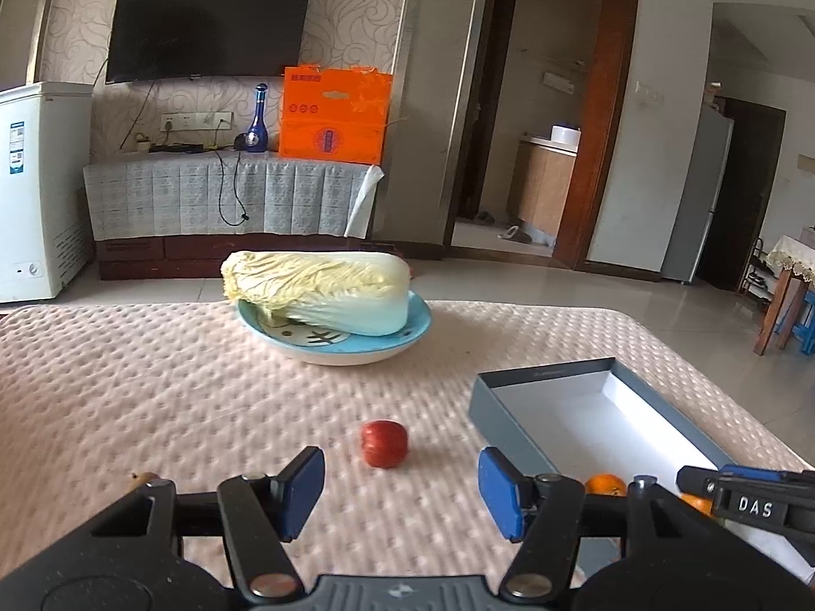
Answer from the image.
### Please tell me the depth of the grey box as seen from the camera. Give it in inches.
14.7 in

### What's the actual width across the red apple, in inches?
1.3 in

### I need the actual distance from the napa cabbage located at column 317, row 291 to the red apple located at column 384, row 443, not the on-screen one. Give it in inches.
7.2 in

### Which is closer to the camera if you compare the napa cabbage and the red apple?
the red apple

